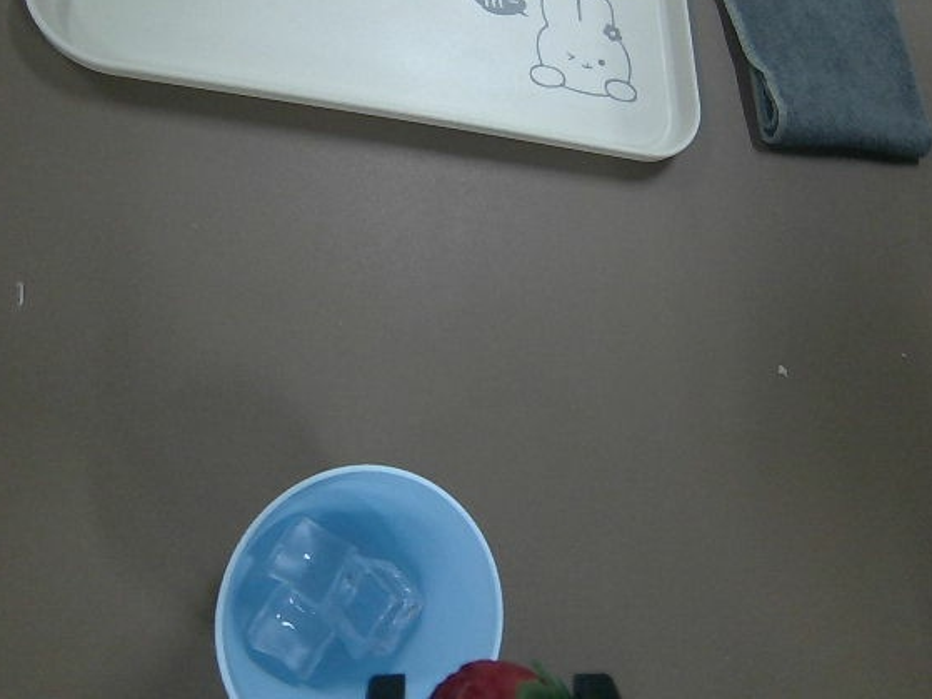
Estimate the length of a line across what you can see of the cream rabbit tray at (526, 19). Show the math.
Actual size ≈ 31.0 cm
Edge pixels: (42, 29), (689, 29)
Size in the image = 689 - 42 = 647 px
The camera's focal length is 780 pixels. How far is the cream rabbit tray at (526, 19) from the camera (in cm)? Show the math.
Distance = focal length × actual size / size in the image = 780 × 31.0 / 647 = 37.4 cm
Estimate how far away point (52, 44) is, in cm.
29.2
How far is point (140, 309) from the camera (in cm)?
28.4
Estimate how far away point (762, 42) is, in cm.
42.3
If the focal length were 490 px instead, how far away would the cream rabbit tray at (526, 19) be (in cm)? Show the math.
Distance = focal length × actual size / size in the image = 490 × 31.0 / 647 = 23.5 cm
